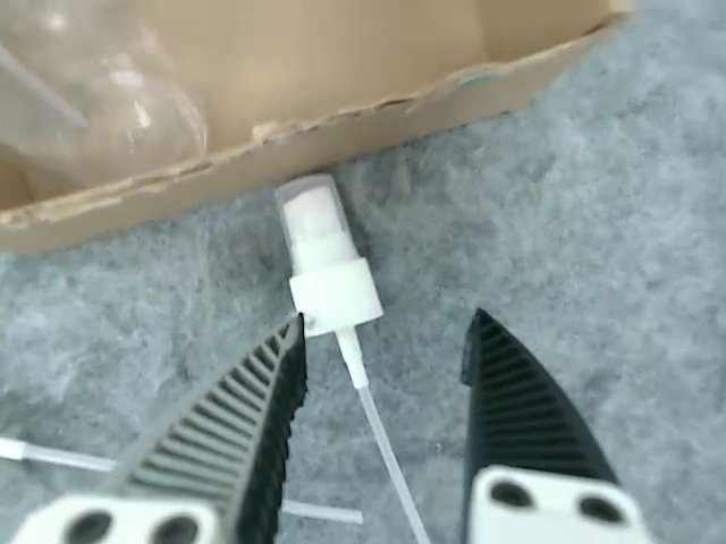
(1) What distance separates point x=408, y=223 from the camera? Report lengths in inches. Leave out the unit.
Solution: 5.8
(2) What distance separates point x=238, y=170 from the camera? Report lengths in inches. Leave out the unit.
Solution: 4.4
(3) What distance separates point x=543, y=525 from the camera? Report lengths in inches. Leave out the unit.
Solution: 2.8
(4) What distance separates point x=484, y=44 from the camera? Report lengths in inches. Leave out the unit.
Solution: 5.9
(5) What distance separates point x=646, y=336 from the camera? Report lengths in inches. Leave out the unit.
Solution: 5.9
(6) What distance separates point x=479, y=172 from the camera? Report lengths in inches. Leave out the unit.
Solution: 5.9
